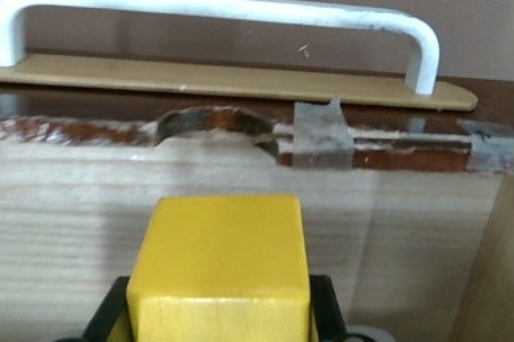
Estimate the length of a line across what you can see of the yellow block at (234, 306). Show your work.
Physical size ≈ 4.8 cm
Endpoints: (128, 309), (311, 305)
Size in the image = sqrt((311 - 128)^2 + (309 - 305)^2) = 183 px
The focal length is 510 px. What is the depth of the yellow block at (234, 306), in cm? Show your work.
Depth = focal length * physical size / size in the image = 510 * 4.8 / 183 = 13.4 cm
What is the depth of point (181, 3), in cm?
17.7
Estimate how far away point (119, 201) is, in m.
0.241
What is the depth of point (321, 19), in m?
0.184
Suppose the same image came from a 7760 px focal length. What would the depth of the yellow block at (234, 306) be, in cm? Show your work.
Depth = focal length * physical size / size in the image = 7760 * 4.8 / 183 = 203.5 cm
